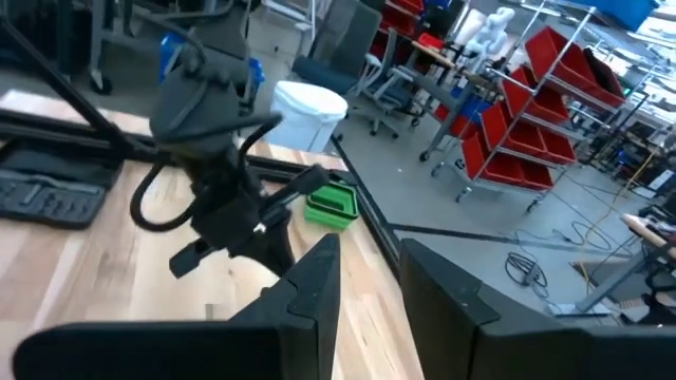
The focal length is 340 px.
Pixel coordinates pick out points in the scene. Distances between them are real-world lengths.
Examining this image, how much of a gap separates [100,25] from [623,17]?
3.516 meters

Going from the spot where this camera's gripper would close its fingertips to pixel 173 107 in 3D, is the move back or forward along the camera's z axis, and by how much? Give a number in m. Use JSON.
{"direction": "forward", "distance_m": 0.143}

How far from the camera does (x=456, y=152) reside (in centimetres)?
356.7

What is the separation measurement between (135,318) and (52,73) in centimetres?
41.1

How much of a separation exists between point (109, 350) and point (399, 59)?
4.351 meters

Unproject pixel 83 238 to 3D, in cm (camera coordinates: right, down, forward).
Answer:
(-35.8, 6.4, 47.5)

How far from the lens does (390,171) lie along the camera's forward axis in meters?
3.095

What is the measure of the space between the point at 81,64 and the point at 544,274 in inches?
141.91

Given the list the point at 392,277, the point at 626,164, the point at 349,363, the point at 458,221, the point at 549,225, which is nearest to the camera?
the point at 349,363

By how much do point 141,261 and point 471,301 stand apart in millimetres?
522

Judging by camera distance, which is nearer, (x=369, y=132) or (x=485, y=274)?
(x=485, y=274)

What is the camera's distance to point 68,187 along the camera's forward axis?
0.510 meters

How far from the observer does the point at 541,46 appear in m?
2.714

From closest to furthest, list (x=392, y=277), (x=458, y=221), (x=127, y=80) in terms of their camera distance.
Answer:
(x=392, y=277) → (x=127, y=80) → (x=458, y=221)

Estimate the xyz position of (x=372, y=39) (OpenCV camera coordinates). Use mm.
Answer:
(275, -1282, 2869)

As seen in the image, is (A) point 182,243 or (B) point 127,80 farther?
(B) point 127,80

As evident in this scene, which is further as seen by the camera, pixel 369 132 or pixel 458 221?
pixel 369 132

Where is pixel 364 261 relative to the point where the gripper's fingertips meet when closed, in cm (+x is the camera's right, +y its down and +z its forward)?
(4.0, 11.9, 57.4)

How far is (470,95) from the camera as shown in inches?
131.91

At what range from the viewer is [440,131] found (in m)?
3.543

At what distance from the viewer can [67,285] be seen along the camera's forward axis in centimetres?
41.5

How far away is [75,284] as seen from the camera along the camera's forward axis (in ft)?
1.378

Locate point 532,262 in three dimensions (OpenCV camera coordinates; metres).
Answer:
(1.525, 0.555, 2.685)

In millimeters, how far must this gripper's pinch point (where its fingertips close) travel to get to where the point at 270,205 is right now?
251

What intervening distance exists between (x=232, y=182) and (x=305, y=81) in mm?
2610

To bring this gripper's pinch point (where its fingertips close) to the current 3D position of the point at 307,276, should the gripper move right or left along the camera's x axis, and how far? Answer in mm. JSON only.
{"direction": "left", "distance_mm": 18}

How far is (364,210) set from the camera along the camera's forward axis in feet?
2.673
